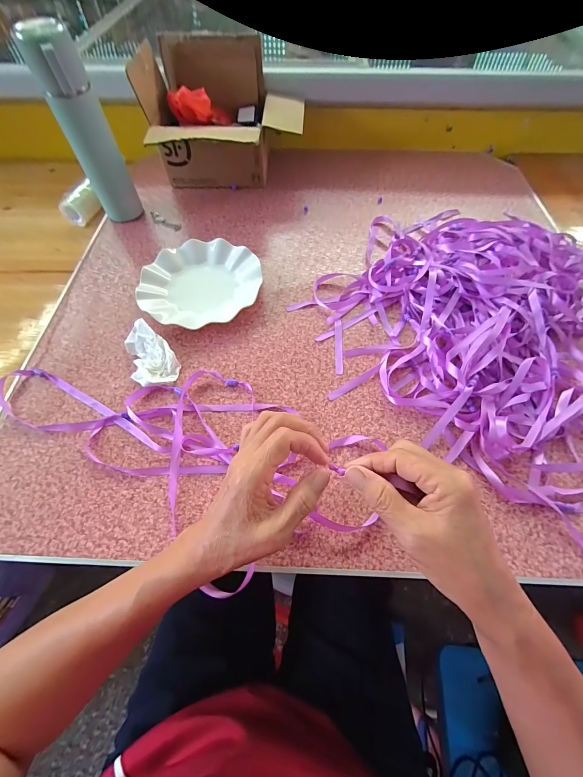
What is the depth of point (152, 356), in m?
0.409
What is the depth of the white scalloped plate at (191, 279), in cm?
48.9
